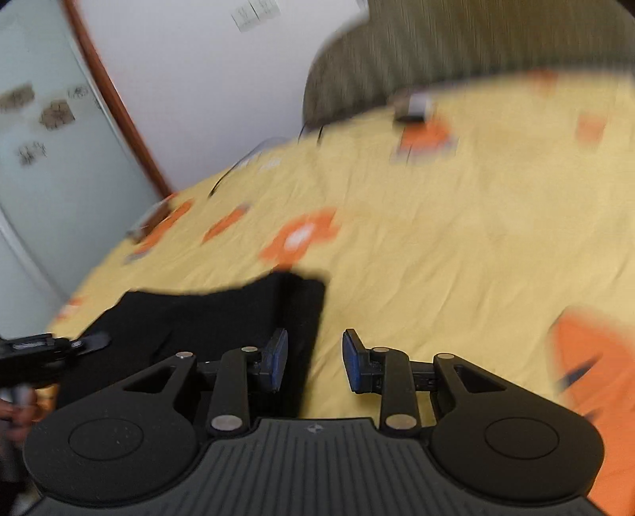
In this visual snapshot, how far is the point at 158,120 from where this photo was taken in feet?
3.385

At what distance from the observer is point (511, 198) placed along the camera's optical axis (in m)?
0.251

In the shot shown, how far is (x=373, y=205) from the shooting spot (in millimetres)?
335

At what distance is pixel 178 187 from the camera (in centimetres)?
123.6

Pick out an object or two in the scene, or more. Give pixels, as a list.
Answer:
- pants (206, 322)
- frosted door (59, 139)

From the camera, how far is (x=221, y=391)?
7.1 centimetres

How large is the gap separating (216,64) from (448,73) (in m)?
0.905

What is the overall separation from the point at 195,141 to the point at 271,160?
0.654 metres

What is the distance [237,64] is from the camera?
35.83 inches

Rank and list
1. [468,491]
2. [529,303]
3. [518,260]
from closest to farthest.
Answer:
[468,491], [529,303], [518,260]

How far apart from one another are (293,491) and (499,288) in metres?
0.198

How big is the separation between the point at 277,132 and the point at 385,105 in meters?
0.437

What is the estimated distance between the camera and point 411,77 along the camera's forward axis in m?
0.893

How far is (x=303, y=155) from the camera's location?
1.978ft

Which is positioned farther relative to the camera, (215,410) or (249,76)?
(249,76)

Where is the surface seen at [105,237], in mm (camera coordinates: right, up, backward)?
(-927, 158, -1038)

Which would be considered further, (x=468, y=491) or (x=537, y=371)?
(x=537, y=371)

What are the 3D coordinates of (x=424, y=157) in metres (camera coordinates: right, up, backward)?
(0.152, 0.167, -0.385)
